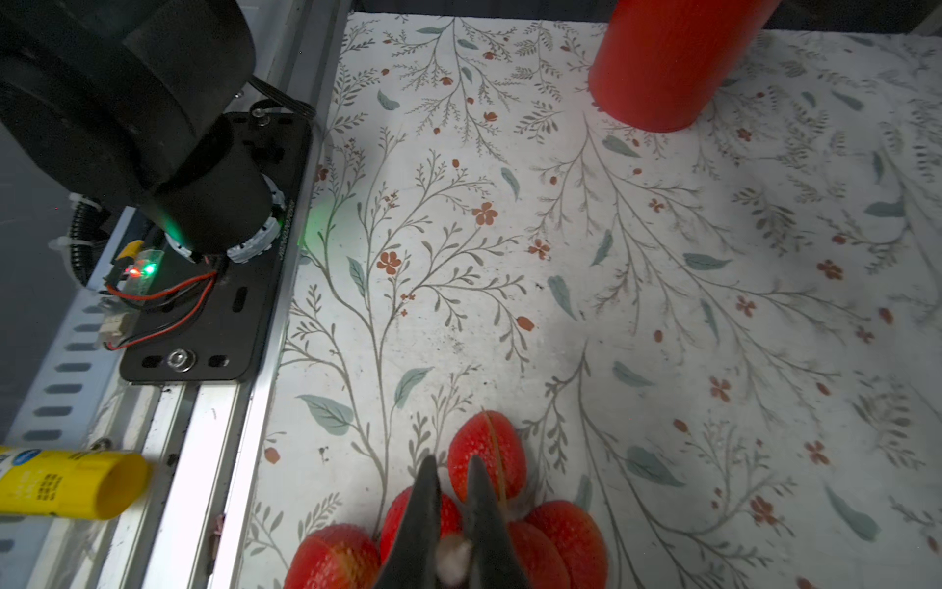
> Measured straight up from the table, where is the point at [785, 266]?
Its height is 0 millimetres.
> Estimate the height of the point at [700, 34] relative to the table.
Its height is 71 millimetres.
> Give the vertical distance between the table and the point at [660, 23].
It's 70 millimetres up.
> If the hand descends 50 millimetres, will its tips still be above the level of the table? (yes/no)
Yes.
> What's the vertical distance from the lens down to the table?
The camera is at 195 millimetres.
